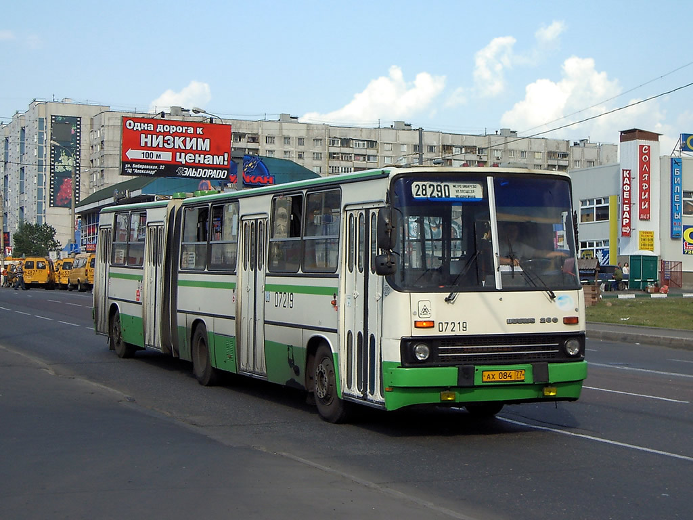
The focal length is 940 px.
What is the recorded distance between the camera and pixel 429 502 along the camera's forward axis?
22.7 feet

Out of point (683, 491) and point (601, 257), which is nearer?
point (683, 491)

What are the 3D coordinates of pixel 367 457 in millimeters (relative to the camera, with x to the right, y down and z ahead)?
(192, 1839, 8727)

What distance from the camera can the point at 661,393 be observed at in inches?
540

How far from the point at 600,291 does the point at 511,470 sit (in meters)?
37.1

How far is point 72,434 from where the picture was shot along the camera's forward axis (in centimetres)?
926

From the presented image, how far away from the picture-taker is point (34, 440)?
8844 mm

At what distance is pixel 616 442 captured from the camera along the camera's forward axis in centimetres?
946

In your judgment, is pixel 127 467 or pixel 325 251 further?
pixel 325 251

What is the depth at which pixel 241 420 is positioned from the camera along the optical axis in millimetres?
11016

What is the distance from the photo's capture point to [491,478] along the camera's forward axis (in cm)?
778

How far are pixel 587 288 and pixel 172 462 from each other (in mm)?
31263

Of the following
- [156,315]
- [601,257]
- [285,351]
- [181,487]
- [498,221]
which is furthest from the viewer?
[601,257]

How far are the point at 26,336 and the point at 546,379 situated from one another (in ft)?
55.5

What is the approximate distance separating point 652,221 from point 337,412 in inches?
1934

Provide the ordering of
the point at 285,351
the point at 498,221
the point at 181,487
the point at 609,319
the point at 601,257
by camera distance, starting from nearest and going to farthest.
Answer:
1. the point at 181,487
2. the point at 498,221
3. the point at 285,351
4. the point at 609,319
5. the point at 601,257

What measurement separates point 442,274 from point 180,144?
45749 mm

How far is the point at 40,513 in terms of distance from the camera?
6.13 meters

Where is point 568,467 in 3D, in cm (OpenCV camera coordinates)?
(195, 182, 821)

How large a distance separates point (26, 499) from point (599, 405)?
794 centimetres

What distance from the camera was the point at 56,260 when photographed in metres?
76.2

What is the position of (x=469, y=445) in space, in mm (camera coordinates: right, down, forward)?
(1223, 1850, 9320)

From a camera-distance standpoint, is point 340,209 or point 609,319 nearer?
point 340,209
